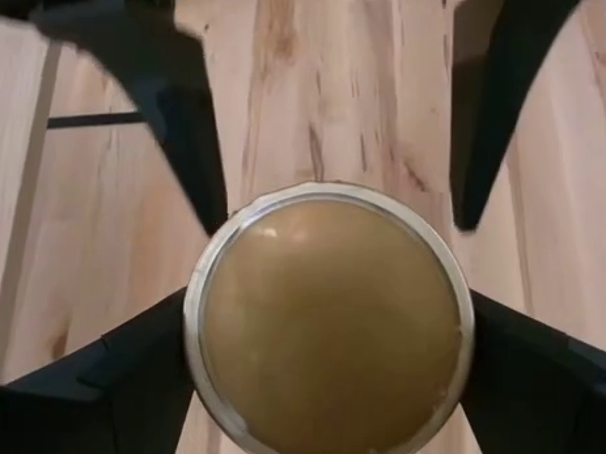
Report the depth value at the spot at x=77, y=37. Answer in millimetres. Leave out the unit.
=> 106
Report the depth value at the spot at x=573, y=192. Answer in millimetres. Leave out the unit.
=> 350
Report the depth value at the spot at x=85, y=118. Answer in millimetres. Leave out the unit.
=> 399
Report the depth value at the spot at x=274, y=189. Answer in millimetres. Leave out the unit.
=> 364
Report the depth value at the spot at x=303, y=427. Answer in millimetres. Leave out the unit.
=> 81
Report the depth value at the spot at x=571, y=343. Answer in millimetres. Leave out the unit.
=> 75
